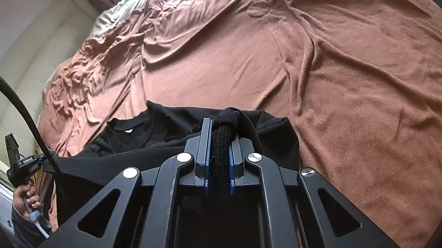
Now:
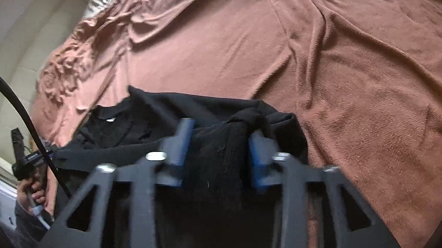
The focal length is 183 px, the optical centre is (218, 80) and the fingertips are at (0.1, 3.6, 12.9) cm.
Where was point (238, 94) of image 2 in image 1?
[245, 107]
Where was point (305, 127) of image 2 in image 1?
[297, 129]
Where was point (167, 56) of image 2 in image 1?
[182, 76]
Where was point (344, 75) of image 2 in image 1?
[327, 89]
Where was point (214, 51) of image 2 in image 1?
[224, 73]
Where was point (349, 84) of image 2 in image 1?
[330, 96]
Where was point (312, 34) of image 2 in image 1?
[303, 58]
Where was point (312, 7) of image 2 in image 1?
[304, 35]
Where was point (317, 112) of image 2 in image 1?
[306, 118]
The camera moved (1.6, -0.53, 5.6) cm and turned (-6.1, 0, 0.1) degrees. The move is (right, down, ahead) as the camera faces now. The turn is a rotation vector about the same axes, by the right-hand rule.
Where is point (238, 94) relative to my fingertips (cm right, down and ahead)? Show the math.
Same point in image 1: (245, 107)
Lens distortion: small
Without the rotation = (245, 107) rotated by (6.1, 0, -0.1) degrees = (245, 87)
Shift in x = 245 - 238 = 7 px, too small to triangulate
Estimated depth ≈ 20.8 cm
Right of the camera = (x - centre x) · depth / focal length = (238 - 218) · 20.8 / 183 = 2.3 cm
Down from the camera = (y - centre y) · depth / focal length = (94 - 80) · 20.8 / 183 = 1.6 cm
From the fingertips = (right, down, depth) - fingertips = (2.3, 1.6, 20.8) - (0.1, 3.6, 12.9) = (2.2, -2.0, 7.9) cm
Between the fingers? no
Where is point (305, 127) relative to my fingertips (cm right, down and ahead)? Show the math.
Same point in image 1: (297, 129)
Lens distortion: too large to triangulate
Estimated depth ≈ 15.4 cm
Right of the camera ≈ 8.2 cm
Down from the camera ≈ 4.4 cm
From the fingertips = (right, down, depth) - fingertips = (8.2, 4.4, 15.4) - (0.1, 3.6, 12.9) = (8.1, 0.8, 2.5) cm
Between the fingers? no
